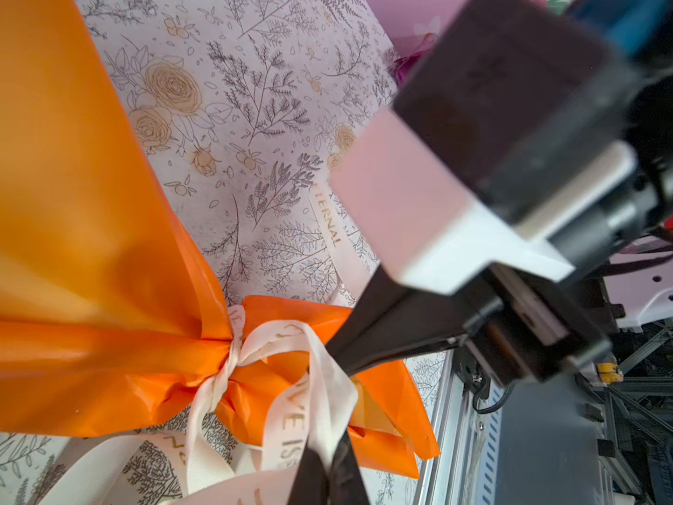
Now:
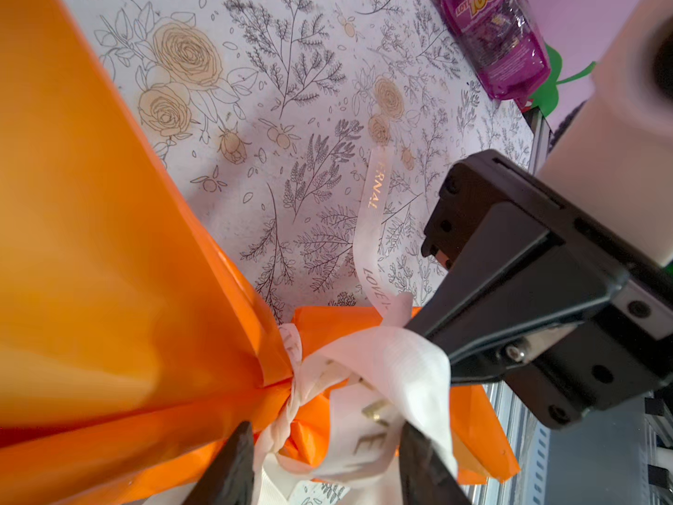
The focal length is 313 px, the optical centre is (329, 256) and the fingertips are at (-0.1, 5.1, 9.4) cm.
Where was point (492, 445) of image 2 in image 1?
[417, 431]
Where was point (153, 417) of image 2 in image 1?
[92, 333]
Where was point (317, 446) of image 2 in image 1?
[253, 410]
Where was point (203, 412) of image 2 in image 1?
[141, 344]
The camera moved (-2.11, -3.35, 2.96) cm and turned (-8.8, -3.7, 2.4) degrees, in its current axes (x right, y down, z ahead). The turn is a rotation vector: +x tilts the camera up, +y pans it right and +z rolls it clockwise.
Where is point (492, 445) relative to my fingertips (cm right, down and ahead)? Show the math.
Same point in image 1: (417, 431)
Lens distortion: small
With the camera's turn undone = (417, 431) rotated by (8.8, 3.7, -2.4) degrees = (438, 371)
Shift in y = 371 - 445 = -74 px
Pixels from centre = 371 - 256 = 115 px
Depth = (focal length * move down - pixels from centre * move ahead) / shift = (313 * (-3.35) - 115 * 2.96) / (-74) = (-1048.55 - 340.4) / (-74) = -1388.95 / (-74) = 18.8 cm
Right of the camera: about 9.9 cm
Down from the camera: about 10.6 cm
From the fingertips = (right, down, depth) - fingertips = (9.9, 10.6, 18.8) - (-0.1, 5.1, 9.4) = (10.0, 5.5, 9.4) cm
Between the fingers? no
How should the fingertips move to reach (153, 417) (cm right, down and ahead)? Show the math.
Same point in image 1: (92, 333)
Lens distortion: small
With the camera's turn undone = (92, 333) rotated by (8.8, 3.7, -2.4) degrees = (130, 290)
Shift in y = 290 - 417 = -127 px
Pixels from centre = 290 - 256 = 34 px
Depth = (focal length * move down - pixels from centre * move ahead) / shift = (313 * (-3.35) - 34 * 2.96) / (-127) = (-1048.55 - 100.64) / (-127) = -1149.19 / (-127) = 9.0 cm
Right of the camera: about -5.1 cm
Down from the camera: about 4.3 cm
From the fingertips = (right, down, depth) - fingertips = (-5.1, 4.3, 9.0) - (-0.1, 5.1, 9.4) = (-5.0, -0.8, -0.4) cm
Between the fingers? maybe
